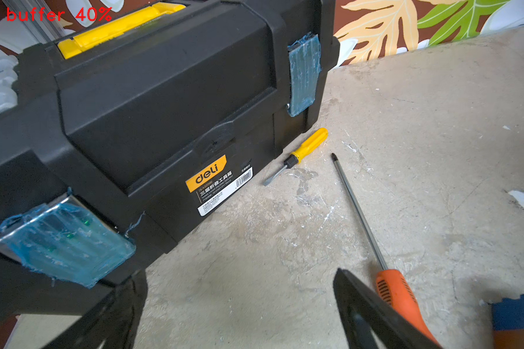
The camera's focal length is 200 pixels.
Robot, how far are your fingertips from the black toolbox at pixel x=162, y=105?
11.8 centimetres
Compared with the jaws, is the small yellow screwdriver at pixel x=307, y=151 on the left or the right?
right
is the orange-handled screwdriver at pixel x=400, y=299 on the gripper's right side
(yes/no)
yes
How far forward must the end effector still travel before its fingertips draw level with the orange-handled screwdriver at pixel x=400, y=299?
3.3 centimetres
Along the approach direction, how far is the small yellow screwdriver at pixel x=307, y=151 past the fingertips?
19.7 centimetres
